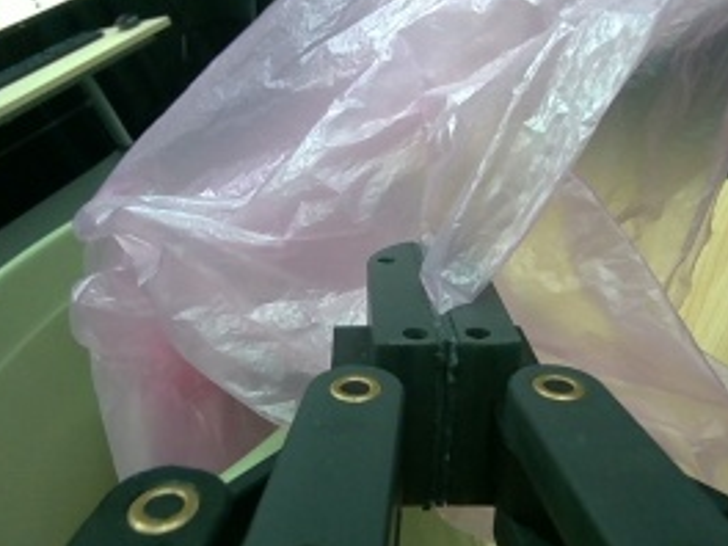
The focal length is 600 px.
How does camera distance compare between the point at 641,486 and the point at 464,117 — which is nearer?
the point at 641,486

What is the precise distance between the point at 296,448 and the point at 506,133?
0.06 m

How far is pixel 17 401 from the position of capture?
26.8 centimetres

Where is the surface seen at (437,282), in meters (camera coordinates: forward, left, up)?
(0.093, -0.011, -0.002)

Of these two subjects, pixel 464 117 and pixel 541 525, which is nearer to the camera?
pixel 541 525

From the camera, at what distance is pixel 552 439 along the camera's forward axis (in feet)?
0.21

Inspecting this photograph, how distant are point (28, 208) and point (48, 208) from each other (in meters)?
0.06

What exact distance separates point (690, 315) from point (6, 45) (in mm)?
1945

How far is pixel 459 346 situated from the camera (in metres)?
0.08

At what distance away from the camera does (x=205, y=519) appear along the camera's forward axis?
0.06 metres

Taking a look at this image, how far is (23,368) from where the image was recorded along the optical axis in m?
0.27

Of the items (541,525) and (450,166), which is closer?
(541,525)

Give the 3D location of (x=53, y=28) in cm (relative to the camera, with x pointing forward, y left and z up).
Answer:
(180.0, 92.8, 73.1)

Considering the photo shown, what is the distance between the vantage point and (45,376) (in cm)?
28.1

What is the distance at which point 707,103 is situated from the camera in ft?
0.36

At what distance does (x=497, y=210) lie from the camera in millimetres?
97

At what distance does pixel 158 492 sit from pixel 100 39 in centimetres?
191.4
